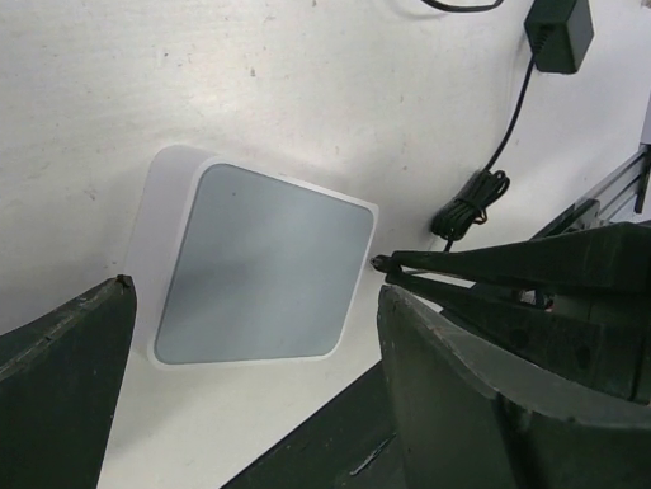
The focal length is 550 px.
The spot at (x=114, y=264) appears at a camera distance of 0.168 metres.
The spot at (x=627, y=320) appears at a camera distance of 0.185 metres.
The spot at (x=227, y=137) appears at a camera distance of 0.190 metres.
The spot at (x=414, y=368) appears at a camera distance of 0.114 metres.
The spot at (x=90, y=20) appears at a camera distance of 0.141 metres.
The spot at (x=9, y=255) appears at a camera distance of 0.141 metres.
